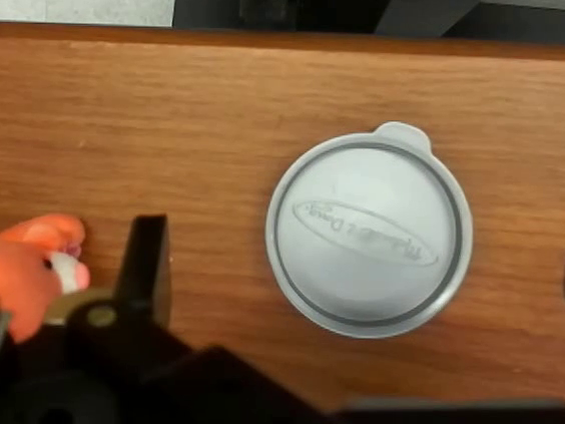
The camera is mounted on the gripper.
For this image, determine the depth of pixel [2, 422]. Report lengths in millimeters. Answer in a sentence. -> The depth is 103 mm.
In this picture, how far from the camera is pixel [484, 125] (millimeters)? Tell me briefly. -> 254 mm, roughly.
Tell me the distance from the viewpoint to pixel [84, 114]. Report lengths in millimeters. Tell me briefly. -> 258 mm, roughly.
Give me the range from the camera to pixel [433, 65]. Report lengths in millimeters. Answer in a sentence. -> It's 254 mm away.
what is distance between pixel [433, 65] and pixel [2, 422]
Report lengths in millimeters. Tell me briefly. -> Close to 193 mm.
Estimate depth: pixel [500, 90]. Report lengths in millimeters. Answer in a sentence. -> Its depth is about 253 mm.
